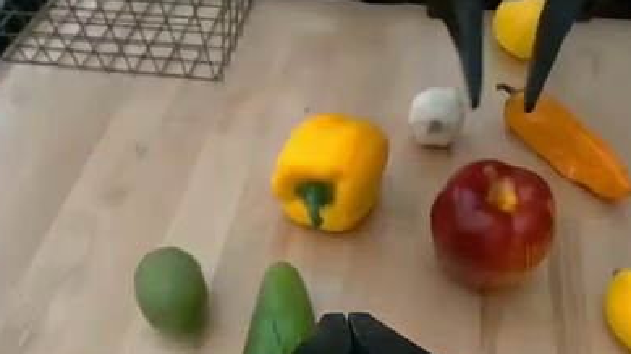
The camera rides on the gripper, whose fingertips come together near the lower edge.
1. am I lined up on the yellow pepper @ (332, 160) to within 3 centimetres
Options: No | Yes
Yes
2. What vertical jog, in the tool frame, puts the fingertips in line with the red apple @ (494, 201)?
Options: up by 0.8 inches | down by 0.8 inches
down by 0.8 inches
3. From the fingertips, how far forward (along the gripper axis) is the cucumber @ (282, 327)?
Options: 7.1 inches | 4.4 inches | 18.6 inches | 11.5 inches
7.1 inches
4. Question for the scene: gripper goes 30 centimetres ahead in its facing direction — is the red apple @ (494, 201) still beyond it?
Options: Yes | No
No
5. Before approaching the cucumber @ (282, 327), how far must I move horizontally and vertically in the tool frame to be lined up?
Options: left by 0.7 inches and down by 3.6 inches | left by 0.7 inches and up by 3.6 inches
left by 0.7 inches and down by 3.6 inches
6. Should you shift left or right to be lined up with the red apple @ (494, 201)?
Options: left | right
right
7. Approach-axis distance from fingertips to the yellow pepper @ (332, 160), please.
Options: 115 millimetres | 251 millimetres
251 millimetres
